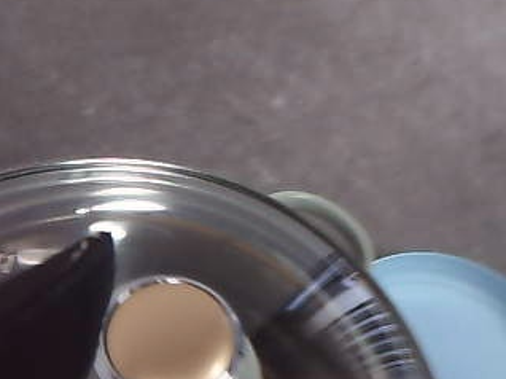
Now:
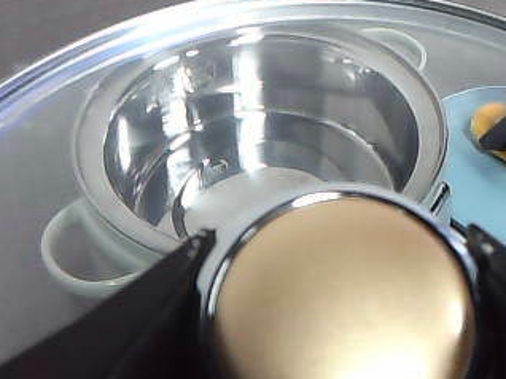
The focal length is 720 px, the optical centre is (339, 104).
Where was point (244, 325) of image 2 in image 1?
moved
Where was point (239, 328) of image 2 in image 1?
moved
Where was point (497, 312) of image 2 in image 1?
on the gripper
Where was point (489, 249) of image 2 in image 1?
on the gripper
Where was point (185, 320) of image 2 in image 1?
on the gripper
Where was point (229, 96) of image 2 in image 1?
out of view
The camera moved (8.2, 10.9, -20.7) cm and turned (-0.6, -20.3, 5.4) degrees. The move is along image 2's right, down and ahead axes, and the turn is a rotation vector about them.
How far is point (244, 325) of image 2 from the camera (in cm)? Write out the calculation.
Same point in image 1: it moved, so can't triangulate
Estimated depth ≈ 9.9 cm
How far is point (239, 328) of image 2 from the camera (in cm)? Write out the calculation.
Same point in image 1: it moved, so can't triangulate
Estimated depth ≈ 9.9 cm
